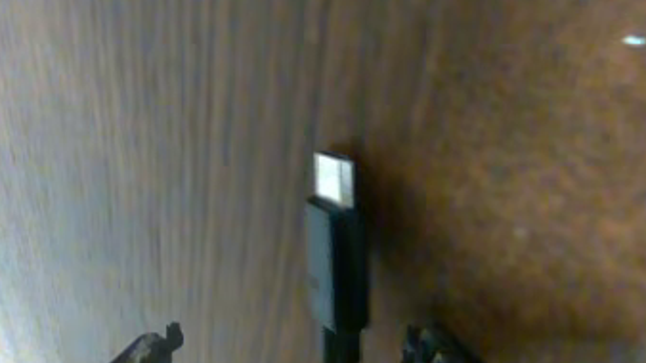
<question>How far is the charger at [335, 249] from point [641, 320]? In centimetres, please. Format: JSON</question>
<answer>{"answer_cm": 4.2}</answer>
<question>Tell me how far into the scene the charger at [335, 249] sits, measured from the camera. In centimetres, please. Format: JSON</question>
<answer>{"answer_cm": 9.7}</answer>
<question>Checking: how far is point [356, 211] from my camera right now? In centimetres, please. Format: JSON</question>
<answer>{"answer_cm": 9.7}</answer>
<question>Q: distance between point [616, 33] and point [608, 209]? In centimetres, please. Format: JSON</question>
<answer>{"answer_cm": 2.1}</answer>
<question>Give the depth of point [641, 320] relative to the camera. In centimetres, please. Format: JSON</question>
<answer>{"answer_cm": 8.0}</answer>
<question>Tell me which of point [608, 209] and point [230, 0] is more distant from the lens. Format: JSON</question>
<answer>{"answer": "point [230, 0]"}</answer>
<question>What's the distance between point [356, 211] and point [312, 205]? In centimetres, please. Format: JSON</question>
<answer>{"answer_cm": 0.7}</answer>
